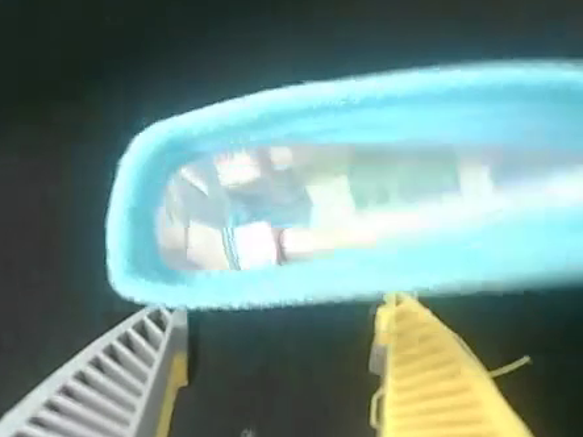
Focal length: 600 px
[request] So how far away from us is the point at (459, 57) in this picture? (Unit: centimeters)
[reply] 35.5 centimeters
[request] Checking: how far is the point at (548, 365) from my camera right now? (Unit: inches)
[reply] 11.0 inches
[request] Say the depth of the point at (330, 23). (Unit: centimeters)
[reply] 37.7 centimeters
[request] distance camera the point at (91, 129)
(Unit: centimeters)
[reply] 36.4 centimeters
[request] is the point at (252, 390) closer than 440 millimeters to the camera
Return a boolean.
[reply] true
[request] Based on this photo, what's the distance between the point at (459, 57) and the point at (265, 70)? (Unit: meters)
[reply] 0.114 meters
